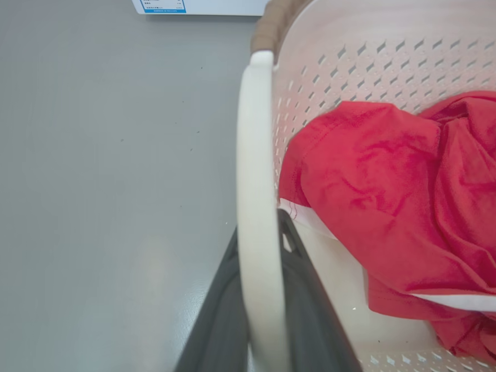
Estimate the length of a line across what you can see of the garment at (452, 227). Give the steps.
Actual span ≈ 18.6 cm
Edges: (452, 97), (452, 351)
Span in the image = 351 - 97 = 254 px
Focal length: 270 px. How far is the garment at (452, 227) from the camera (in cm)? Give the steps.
Depth = focal length · actual span / span in the image = 270 · 18.6 / 254 = 19.8 cm
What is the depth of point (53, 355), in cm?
20.8
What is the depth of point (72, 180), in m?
0.239
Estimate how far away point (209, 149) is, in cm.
24.7
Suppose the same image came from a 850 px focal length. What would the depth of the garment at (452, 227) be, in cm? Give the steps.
Depth = focal length · actual span / span in the image = 850 · 18.6 / 254 = 62.2 cm
